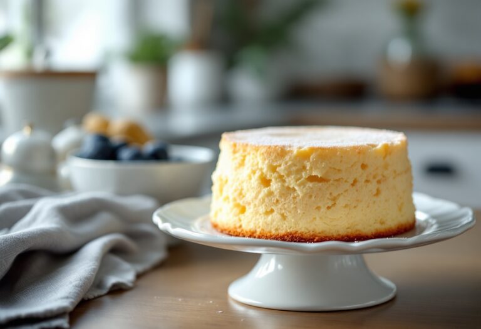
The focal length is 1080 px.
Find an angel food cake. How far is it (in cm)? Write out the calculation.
Pixel: (312, 185)
Opposite edges: (212, 187), (411, 183)
Span in pixels = sqrt((411 - 212)^2 + (187 - 183)^2) = 199 px
Real span ≈ 14.7 cm
Distance = focal length * real span / span in pixels = 1080 * 14.7 / 199 = 79.8 cm
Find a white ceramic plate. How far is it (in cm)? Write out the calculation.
Pixel: (424, 232)
Opposite edges: (163, 230), (474, 222)
Span in pixels = sqrt((474 - 163)^2 + (230 - 222)^2) = 311 px
Real span ≈ 23.4 cm
Distance = focal length * real span / span in pixels = 1080 * 23.4 / 311 = 81.3 cm
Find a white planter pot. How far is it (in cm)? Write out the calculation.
Pixel: (195, 79)
Opposite edges: (171, 104), (218, 54)
Span in pixels = sqrt((218 - 171)^2 + (104 - 54)^2) = 69 px
Real span ≈ 16.1 cm
Distance = focal length * real span / span in pixels = 1080 * 16.1 / 69 = 252.0 cm
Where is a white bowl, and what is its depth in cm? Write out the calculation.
Pixel: (144, 175)
Opposite edges: (69, 177), (208, 172)
Span in pixels = sqrt((208 - 69)^2 + (177 - 172)^2) = 139 px
Real span ≈ 12.8 cm
Distance = focal length * real span / span in pixels = 1080 * 12.8 / 139 = 99.5 cm
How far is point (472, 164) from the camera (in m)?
1.945
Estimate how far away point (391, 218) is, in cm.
80.9
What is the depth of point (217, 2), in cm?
267.7
